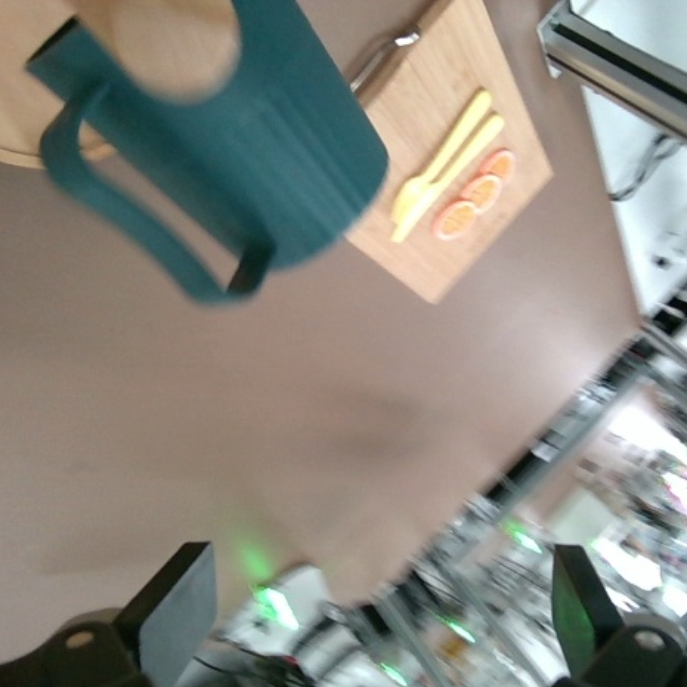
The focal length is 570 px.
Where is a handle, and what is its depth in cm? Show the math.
Position in the image: (479, 107)
Endpoints: (427, 177), (488, 94)
Apparent size = sqrt((488 - 427)**2 + (177 - 94)**2) = 103 px
Actual size ~ 10.1 cm
Depth = focal length * actual size / apparent size = 570 * 10.1 / 103 = 55.9 cm
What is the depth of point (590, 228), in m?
1.002
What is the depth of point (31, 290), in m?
0.428
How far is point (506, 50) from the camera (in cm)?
57.8
